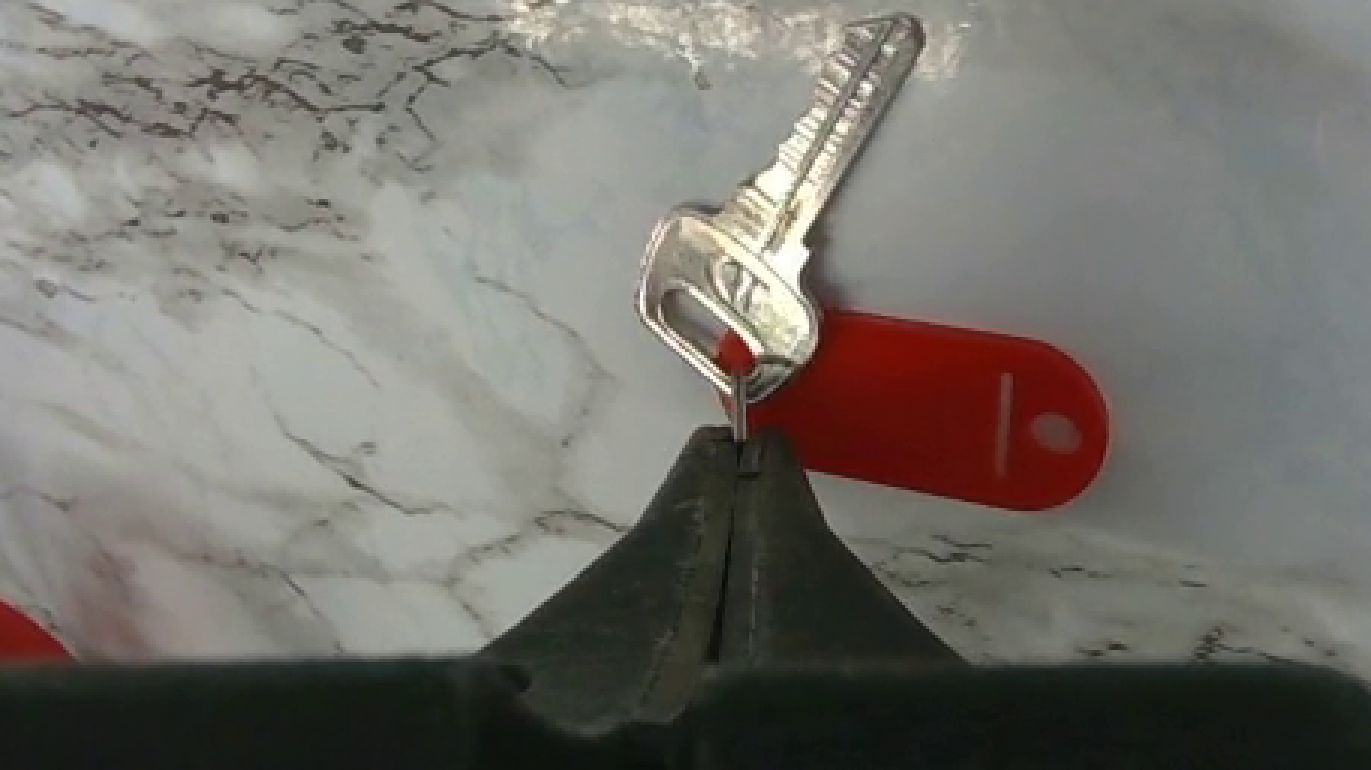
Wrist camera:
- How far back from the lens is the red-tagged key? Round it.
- Approximately 6 inches.
